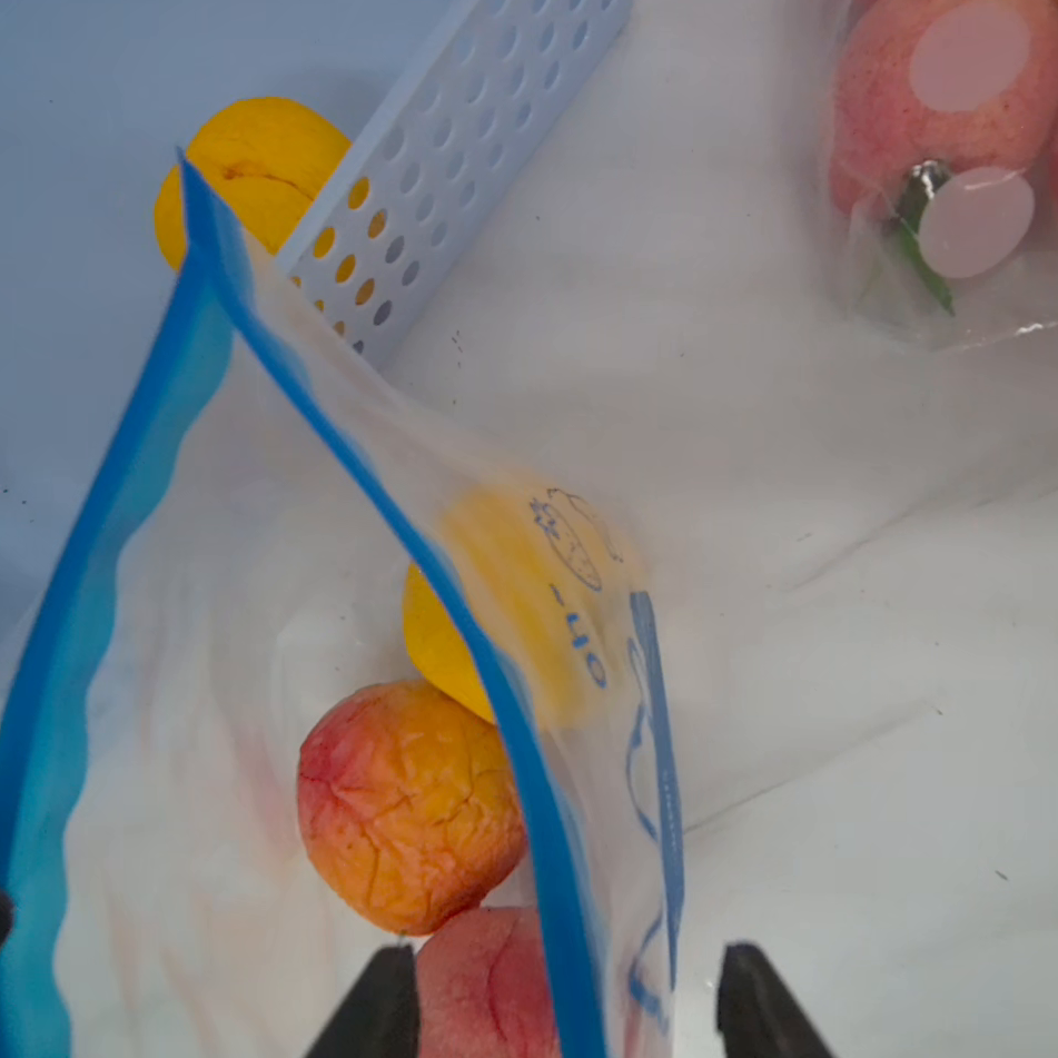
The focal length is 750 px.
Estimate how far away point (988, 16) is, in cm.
18.0
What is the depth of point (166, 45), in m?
0.273
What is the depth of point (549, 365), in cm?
24.8
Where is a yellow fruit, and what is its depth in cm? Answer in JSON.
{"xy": [264, 151], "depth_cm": 20.6}
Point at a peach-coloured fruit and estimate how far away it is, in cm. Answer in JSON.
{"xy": [412, 824], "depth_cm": 17.0}
